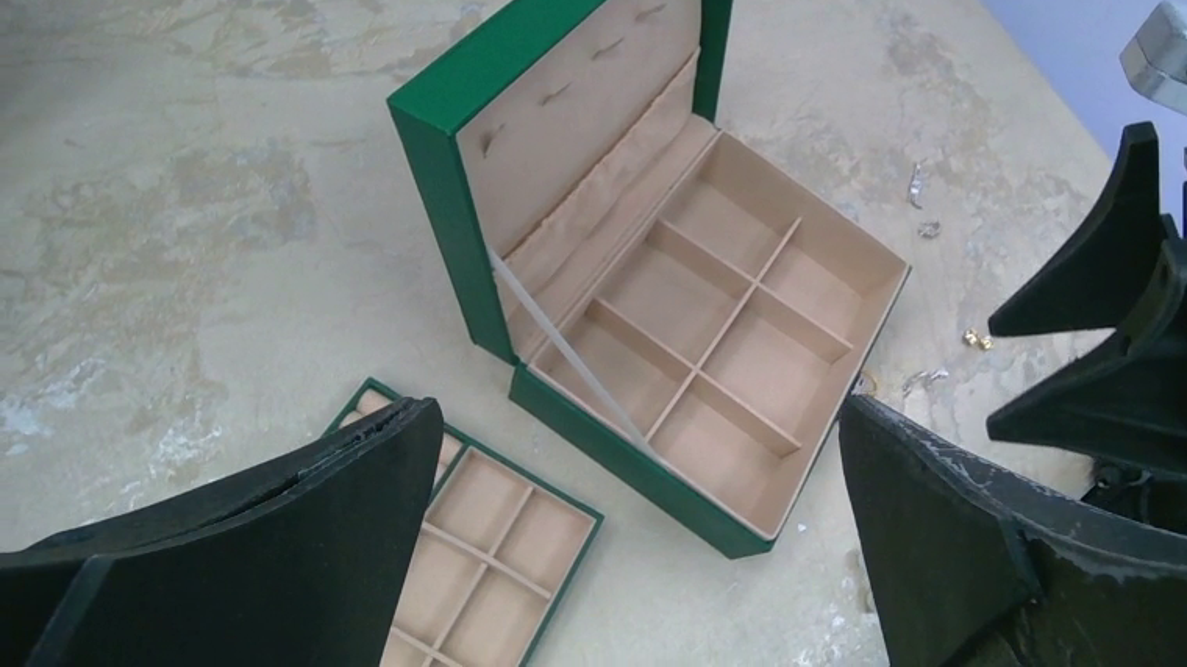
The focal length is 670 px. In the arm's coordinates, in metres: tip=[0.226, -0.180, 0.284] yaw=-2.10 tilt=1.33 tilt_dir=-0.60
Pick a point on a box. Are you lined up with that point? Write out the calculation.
Box: at (678, 292)
Where the gripper would land, going straight down: (528, 559)
Offset right in the image ≈ 0.085 m
Offset up in the image ≈ 0.177 m
Image right, in the arm's axes = (cos(yaw), sin(yaw)) = (cos(-2.10), sin(-2.10)) = (-0.505, -0.863)
Image up, in the arm's axes = (-sin(yaw), cos(yaw)) = (0.863, -0.505)
Move = offset right × image right + offset up × image up = 0.085 × (-0.505, -0.863) + 0.177 × (0.863, -0.505) = (0.110, -0.163) m
New position = tip + move = (0.226, -0.180) + (0.110, -0.163) = (0.336, -0.343) m
Length of the move = √(0.110² + (-0.163)²) = 0.197 m
Lined up (within 0.02 m)? 0.197 ≥ 0.02, so no
